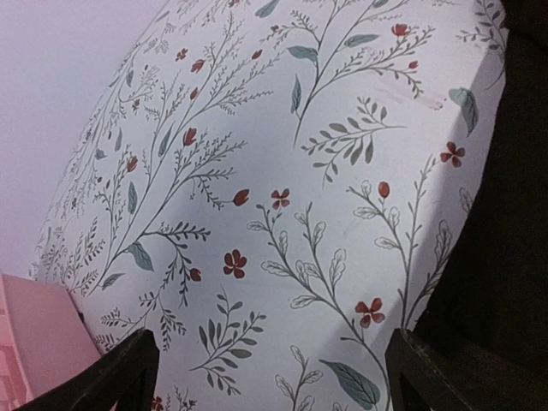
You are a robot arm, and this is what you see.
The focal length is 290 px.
To line the hand up with the black cloth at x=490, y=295, how far left or right, and how far up or down?
Answer:
Right by 8.4cm, then up by 1.7cm.
From the camera, how far is the black cloth?
Answer:
8.7cm.
